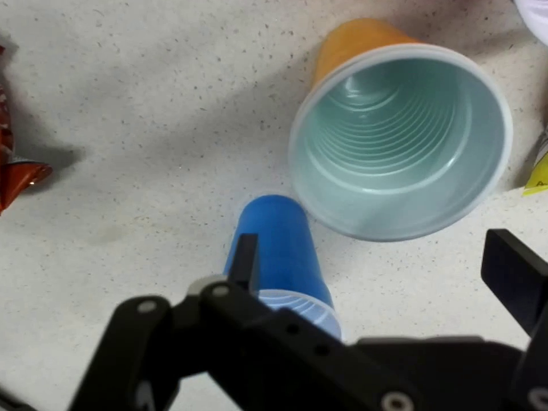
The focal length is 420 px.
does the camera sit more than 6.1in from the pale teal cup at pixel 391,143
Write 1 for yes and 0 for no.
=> 1
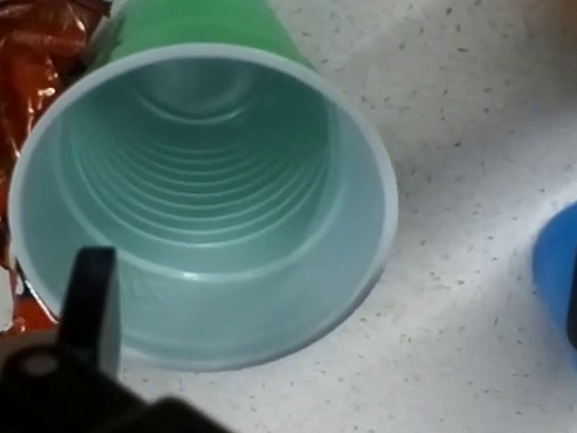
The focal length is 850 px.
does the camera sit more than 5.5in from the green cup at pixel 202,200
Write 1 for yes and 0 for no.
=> 1
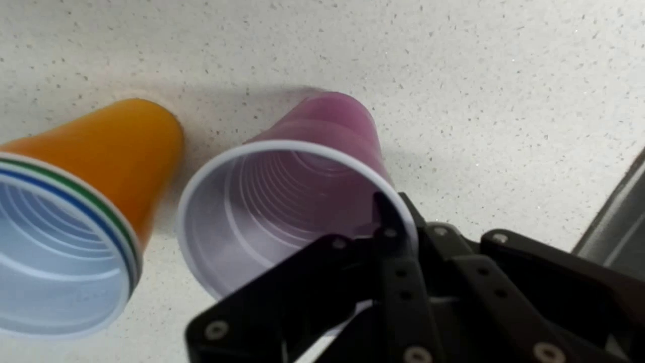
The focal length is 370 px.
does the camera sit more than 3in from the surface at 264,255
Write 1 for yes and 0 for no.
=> 1
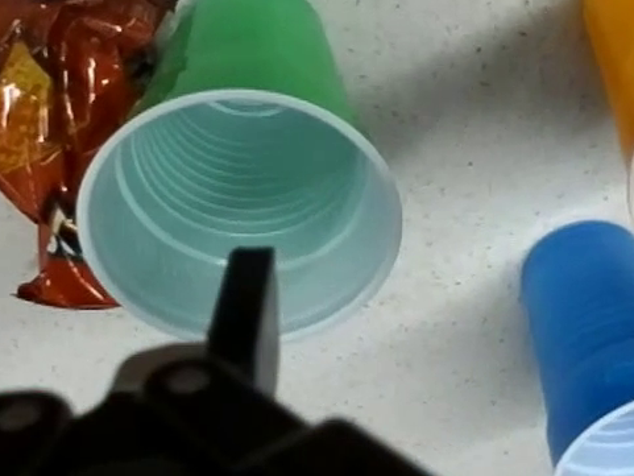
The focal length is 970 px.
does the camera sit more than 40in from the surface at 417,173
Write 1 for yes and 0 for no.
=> 0
